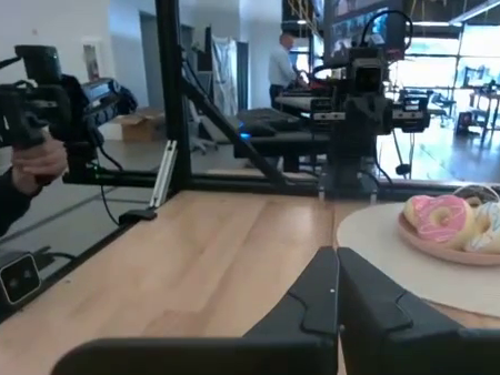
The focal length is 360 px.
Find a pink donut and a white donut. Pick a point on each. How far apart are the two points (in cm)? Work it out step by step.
Pink donut: at (445, 214), depth: about 52.0 cm
White donut: at (491, 240), depth: about 47.4 cm
Difference in the image plane: about 5.5 cm
Depth difference = 52.0 - 47.4 = 4.6 cm
Straight-line distance = sqrt(difference in the image plane^2 + depth difference^2) = sqrt(5.5^2 + 4.6^2) = 7.2 cm
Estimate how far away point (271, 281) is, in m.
0.450
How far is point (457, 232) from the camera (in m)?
0.496
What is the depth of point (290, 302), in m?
0.071
